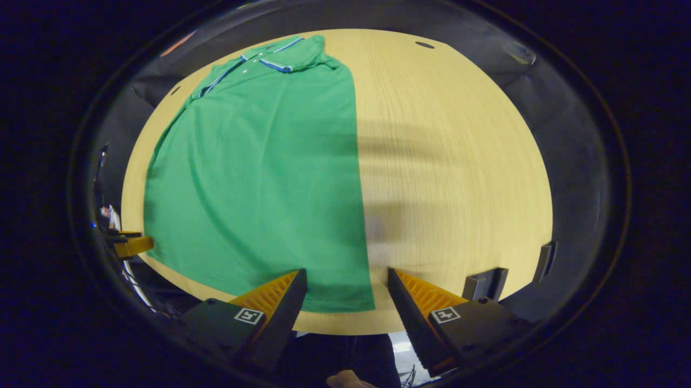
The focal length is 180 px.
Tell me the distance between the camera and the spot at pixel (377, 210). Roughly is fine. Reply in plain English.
Its depth is about 144 mm.
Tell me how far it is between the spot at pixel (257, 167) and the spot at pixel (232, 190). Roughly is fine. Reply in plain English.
38 mm or so.
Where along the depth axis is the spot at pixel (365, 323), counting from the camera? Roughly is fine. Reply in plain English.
Depth: 129 mm.
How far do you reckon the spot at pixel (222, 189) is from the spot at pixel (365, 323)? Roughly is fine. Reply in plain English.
~217 mm
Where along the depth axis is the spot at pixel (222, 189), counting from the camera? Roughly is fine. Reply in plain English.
It's roughly 150 mm from the lens.
